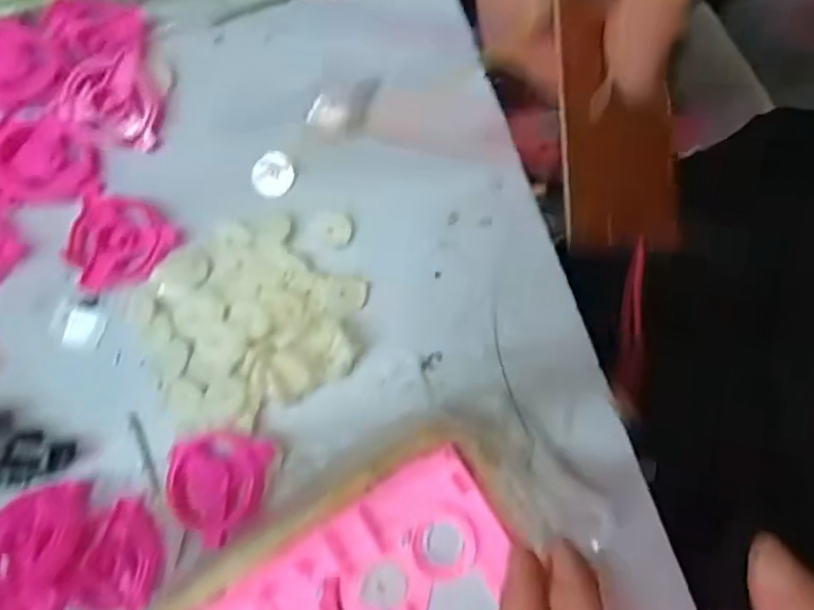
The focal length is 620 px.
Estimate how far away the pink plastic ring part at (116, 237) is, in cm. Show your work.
Opposite edges: (66, 244), (182, 243)
Real size ~ 6.4 cm
Size in pixels = sqrt((182 - 66)**2 + (244 - 243)**2) = 116 px
Distance from the camera = focal length * real size / size in pixels = 620 * 6.4 / 116 = 34.2 cm
